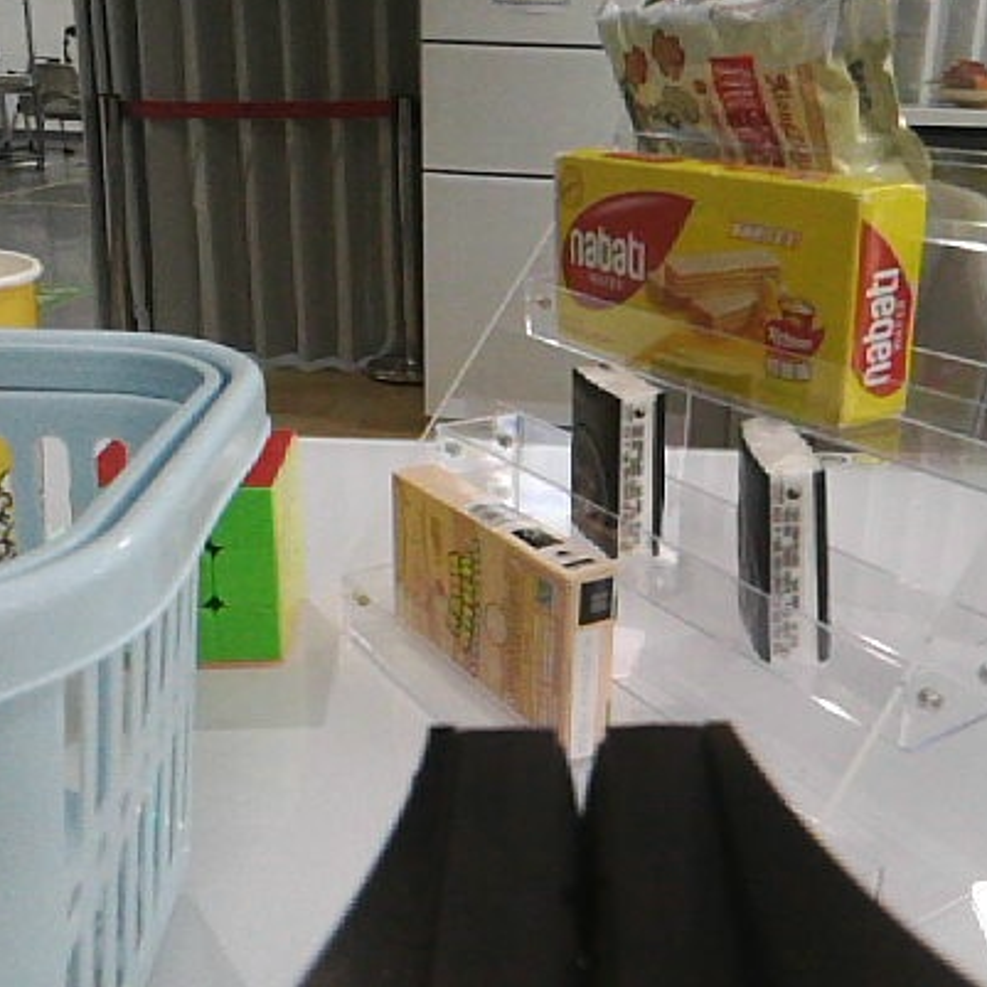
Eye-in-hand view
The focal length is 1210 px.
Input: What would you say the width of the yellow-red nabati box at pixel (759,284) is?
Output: Just about 3.6 inches.
